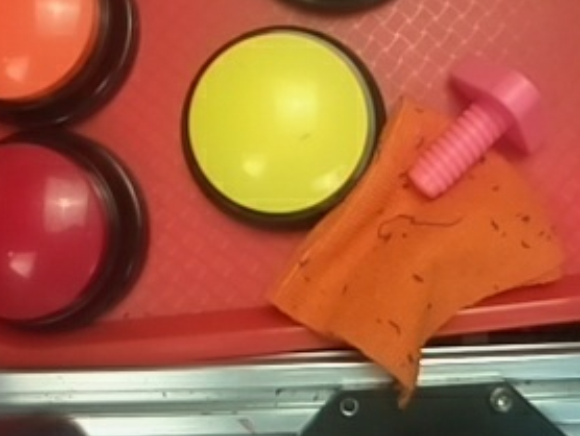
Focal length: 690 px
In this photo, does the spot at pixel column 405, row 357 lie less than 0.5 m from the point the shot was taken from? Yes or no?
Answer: Yes
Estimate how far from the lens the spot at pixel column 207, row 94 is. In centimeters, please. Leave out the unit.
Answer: 28.3
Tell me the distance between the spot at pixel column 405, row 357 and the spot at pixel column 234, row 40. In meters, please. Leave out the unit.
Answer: 0.146
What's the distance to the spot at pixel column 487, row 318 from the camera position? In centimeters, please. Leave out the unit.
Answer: 28.9
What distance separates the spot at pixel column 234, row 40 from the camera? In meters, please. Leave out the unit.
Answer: 0.287
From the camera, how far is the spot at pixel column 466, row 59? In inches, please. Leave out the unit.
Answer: 11.6
